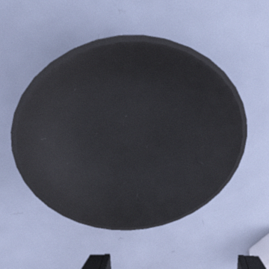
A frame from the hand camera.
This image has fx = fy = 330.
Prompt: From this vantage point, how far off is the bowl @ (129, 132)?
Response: The estimated depth of the bowl @ (129, 132) from the camera is 23.9 centimetres.

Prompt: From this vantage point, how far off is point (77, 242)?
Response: The estimated depth of point (77, 242) from the camera is 30.6 centimetres.

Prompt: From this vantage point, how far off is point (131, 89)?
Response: The estimated depth of point (131, 89) from the camera is 22.1 centimetres.

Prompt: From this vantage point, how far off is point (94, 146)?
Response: The estimated depth of point (94, 146) from the camera is 24.4 centimetres.

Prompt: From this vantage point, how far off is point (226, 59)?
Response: The estimated depth of point (226, 59) from the camera is 21.7 centimetres.

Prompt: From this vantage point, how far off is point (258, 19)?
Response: The estimated depth of point (258, 19) from the camera is 20.3 centimetres.

